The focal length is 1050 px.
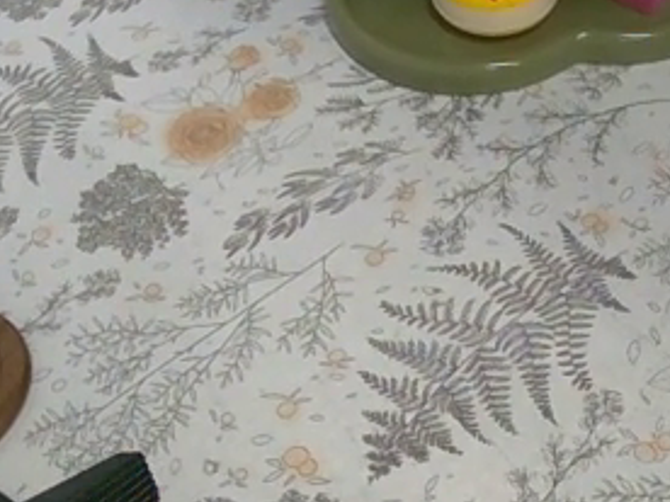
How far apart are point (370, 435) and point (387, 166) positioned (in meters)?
0.15

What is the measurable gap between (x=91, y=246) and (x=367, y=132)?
151 millimetres

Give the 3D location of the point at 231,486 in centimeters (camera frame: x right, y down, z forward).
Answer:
(-4.3, 10.1, 45.0)

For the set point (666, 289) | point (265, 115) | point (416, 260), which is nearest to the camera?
point (666, 289)

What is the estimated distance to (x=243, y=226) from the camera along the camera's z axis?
0.53m

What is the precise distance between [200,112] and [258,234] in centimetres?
9.2

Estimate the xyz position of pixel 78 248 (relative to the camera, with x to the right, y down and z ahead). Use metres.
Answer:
(-0.124, 0.000, 0.541)

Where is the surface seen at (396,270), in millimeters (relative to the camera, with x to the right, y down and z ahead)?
(31, 10, 503)

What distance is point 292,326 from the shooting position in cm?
49.3

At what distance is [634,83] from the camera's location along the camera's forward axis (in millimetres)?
551

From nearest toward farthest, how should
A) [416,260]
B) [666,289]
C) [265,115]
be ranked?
1. [666,289]
2. [416,260]
3. [265,115]

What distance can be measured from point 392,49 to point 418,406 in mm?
208

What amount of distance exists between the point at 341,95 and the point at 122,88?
122 millimetres

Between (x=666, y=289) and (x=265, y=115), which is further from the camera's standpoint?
(x=265, y=115)

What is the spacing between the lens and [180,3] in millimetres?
640

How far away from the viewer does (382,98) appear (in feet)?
1.87

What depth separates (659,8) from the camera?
56.8cm

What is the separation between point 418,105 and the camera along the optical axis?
22.20 inches

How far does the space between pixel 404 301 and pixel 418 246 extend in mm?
33

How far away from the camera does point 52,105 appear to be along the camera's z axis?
0.60 m

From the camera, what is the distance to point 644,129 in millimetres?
532
